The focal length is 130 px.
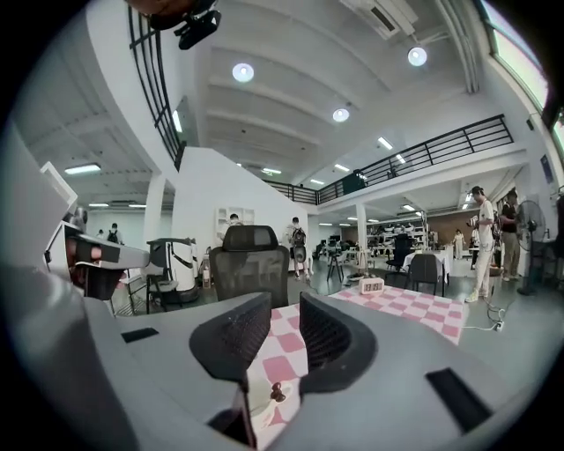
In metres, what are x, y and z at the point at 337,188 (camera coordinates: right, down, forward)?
(2.555, -1.835, 6.020)

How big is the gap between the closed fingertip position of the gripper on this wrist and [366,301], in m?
0.71

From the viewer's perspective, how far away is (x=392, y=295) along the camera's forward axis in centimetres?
57.5

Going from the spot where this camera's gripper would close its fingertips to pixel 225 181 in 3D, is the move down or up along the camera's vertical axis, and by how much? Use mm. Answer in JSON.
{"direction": "up", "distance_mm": 1352}

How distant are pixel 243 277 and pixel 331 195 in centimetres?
638.4

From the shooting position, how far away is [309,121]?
520.7 centimetres

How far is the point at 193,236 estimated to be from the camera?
3.07m

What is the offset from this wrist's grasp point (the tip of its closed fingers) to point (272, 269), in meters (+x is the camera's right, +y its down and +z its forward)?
(-0.075, 0.250, 0.788)

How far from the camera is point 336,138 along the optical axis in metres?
5.57

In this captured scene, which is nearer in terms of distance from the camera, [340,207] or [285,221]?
[285,221]

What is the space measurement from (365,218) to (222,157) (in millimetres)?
5472

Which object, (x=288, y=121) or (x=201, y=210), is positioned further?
(x=288, y=121)

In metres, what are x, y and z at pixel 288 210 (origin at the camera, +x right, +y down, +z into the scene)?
(0.134, -0.517, 4.475)

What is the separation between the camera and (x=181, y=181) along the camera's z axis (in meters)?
3.04

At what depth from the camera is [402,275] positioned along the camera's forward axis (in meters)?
3.06

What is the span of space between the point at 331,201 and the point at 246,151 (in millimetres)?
5318

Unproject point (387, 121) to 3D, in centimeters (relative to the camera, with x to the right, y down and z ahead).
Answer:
(407.8, -415.2, 368.7)

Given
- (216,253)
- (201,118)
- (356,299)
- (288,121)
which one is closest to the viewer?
(356,299)

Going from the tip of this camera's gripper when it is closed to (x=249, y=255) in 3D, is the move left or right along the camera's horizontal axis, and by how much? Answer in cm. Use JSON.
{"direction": "left", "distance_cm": 22.8}

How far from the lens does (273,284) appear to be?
871 mm

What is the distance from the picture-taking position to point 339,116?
3668 millimetres

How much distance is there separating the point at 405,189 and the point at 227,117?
24.014 feet

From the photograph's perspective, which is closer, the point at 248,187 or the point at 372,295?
the point at 372,295

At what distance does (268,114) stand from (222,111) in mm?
1965

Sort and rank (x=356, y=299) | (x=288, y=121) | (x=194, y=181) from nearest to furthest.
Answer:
(x=356, y=299)
(x=194, y=181)
(x=288, y=121)

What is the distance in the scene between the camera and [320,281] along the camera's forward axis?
3.57m

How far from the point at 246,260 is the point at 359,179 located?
5804mm
